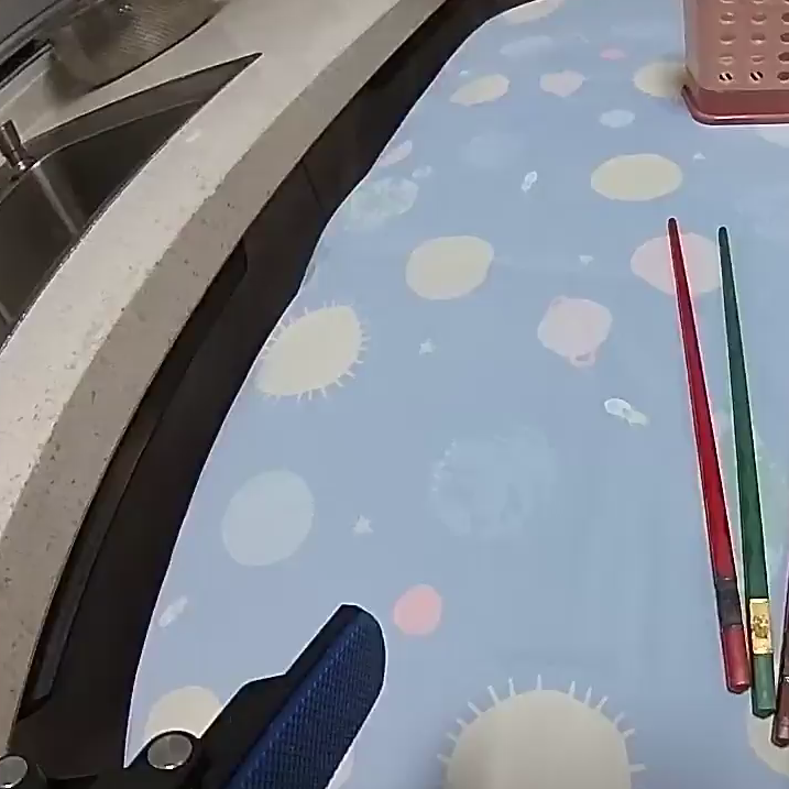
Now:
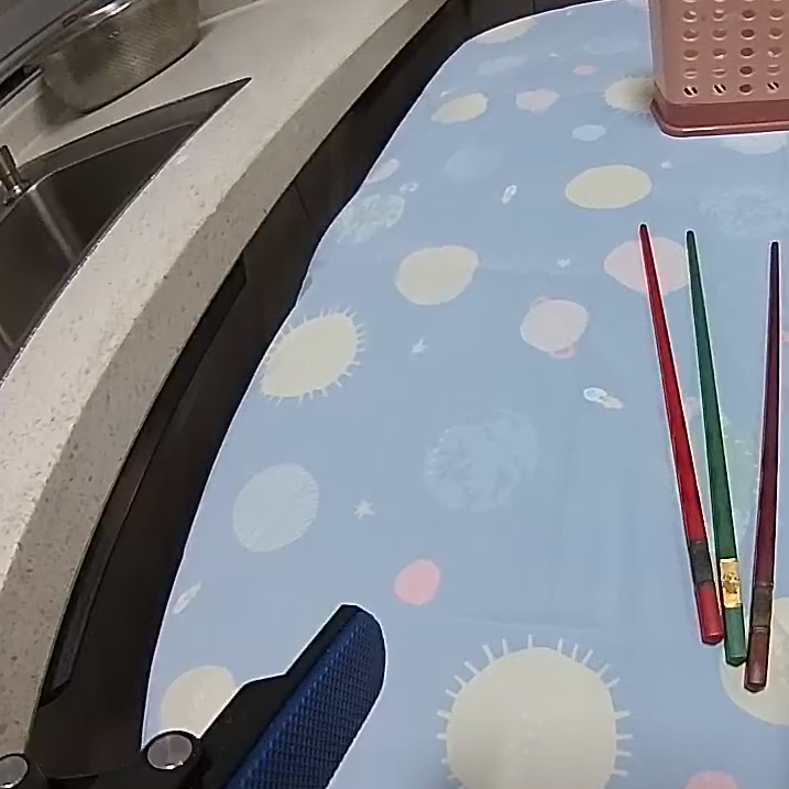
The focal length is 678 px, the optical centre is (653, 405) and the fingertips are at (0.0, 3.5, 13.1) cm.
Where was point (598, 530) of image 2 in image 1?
[617, 560]
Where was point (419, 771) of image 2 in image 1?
out of view
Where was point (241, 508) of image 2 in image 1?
[231, 518]
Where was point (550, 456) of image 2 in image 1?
[566, 475]
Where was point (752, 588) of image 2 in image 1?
[783, 632]
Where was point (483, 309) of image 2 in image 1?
[498, 308]
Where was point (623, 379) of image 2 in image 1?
[648, 390]
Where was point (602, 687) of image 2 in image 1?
[617, 736]
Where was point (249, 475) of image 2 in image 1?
[240, 481]
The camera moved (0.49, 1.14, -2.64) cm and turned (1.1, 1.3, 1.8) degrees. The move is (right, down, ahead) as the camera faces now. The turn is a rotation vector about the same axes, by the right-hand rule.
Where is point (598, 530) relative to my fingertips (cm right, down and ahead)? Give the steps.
Same point in image 1: (617, 560)
Lens distortion: small
Corrected for the turn = (617, 560) rotated by (-1.1, -1.3, -1.8) degrees = (606, 575)
Shift in y = 575 - 530 = 45 px
Pixels from centre = 575 - 405 = 170 px
Depth = (focal length × move down - pixels from centre × move ahead) / shift = (678 × 1.14 - 170 × (-2.64)) / 45 = (772.92 - (-448.8)) / 45 = 1221.72 / 45 = 27.1 cm
Right of the camera = (x - centre x) × depth / focal length = (598 - 653) × 27.1 / 678 = -2.2 cm
Down from the camera = (y - centre y) × depth / focal length = (530 - 405) × 27.1 / 678 = 5.0 cm
From the fingertips = (right, down, depth) - fingertips = (-2.2, 5.0, 27.1) - (0.0, 3.5, 13.1) = (-2.2, 1.5, 14.0) cm
Between the fingers? no
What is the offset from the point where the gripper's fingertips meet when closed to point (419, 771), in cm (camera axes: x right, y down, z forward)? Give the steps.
Same point in image 1: out of view, so can't triangulate
Estimated depth ≈ 20.2 cm
Right of the camera ≈ -8.2 cm
Down from the camera ≈ 12.8 cm
From the fingertips = (right, down, depth) - fingertips = (-8.2, 12.8, 20.2) - (0.0, 3.5, 13.1) = (-8.2, 9.3, 7.1) cm
Between the fingers? no
